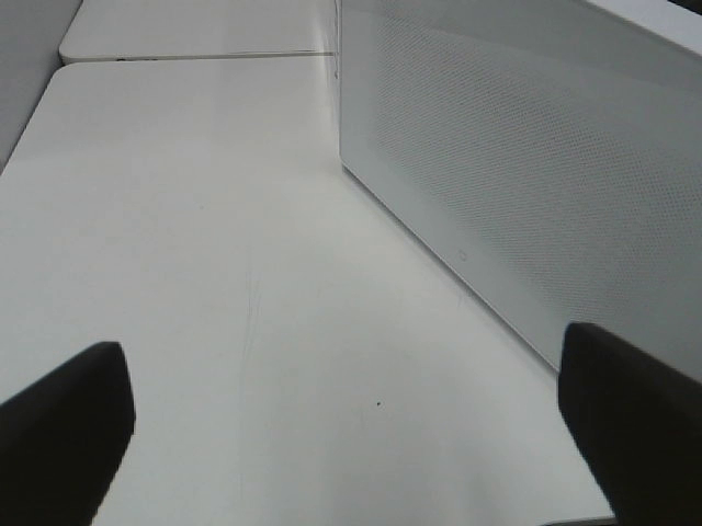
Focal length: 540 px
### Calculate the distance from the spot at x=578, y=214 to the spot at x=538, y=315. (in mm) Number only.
101

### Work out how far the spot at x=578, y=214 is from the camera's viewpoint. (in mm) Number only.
316

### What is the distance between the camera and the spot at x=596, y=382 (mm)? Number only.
107

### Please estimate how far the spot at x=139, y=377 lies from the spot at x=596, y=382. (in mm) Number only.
370

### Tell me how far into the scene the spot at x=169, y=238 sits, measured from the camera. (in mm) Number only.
498

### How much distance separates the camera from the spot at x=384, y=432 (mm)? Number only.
379

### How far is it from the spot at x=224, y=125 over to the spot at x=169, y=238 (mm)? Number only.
172

